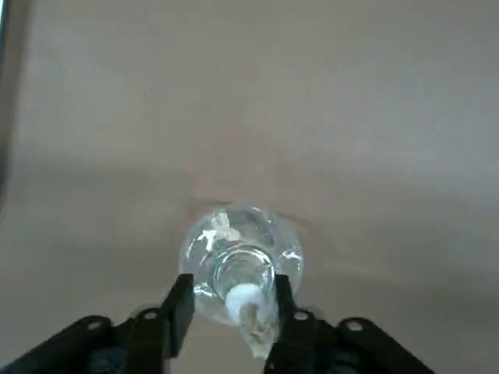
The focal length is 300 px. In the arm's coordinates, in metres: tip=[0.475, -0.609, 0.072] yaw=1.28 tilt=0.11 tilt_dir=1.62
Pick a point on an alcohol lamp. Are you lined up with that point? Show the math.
Alcohol lamp: at (242, 264)
Where the gripper would land: (234, 289)
Gap right in the picture: about 0.005 m
Gap up in the picture: about 0.010 m
Picture right, in the arm's axes = (cos(yaw), sin(yaw)) = (cos(1.28), sin(1.28)) = (0.287, 0.958)
Picture up, in the arm's axes = (-sin(yaw), cos(yaw)) = (-0.958, 0.287)
Move = gap right * picture right + gap up * picture up = 0.005 * (0.287, 0.958) + 0.010 * (-0.958, 0.287) = (-0.008, 0.008) m
Goal = tip + move = (0.475, -0.609) + (-0.008, 0.008) = (0.467, -0.601) m
Distance to move = sqrt((-0.008)^2 + 0.008^2) = 0.011 m
Lined up (within 0.02 m)? 0.011 < 0.02, so yes
